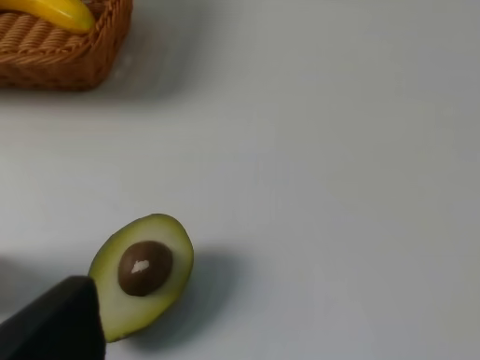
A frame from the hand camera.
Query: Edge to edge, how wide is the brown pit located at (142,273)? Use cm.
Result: 3.5 cm.
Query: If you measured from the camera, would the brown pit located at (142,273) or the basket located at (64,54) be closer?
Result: The brown pit.
